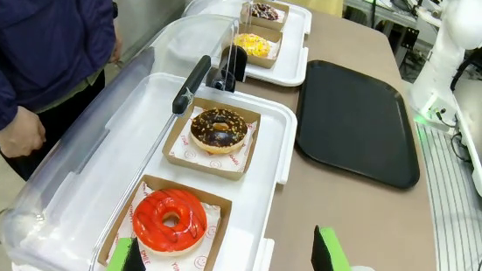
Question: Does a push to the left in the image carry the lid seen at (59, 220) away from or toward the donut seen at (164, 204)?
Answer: Away from

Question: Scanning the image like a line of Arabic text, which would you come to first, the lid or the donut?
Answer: The donut

